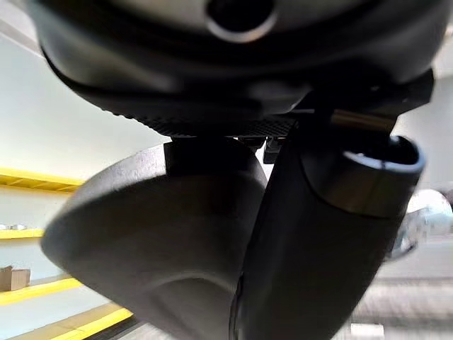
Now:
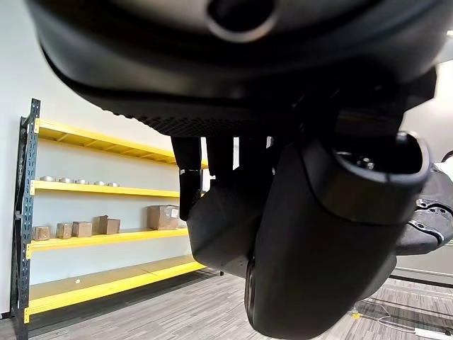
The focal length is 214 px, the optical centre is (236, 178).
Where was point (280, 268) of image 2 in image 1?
on the gripper
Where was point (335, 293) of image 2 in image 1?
on the gripper
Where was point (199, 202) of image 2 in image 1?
moved
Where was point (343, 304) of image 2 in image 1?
on the gripper
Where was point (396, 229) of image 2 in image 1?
on the gripper
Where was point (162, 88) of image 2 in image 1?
on the gripper
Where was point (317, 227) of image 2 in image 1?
on the gripper
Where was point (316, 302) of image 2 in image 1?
on the gripper
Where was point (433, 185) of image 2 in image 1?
hidden
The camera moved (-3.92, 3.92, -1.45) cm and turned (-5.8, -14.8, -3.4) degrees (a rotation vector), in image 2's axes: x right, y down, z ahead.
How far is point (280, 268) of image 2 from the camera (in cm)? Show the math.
Match in image 1: it moves with the camera, so can't triangulate
Depth: about 7.7 cm
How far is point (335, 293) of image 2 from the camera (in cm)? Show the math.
Match in image 1: it moves with the camera, so can't triangulate
Depth: about 7.4 cm
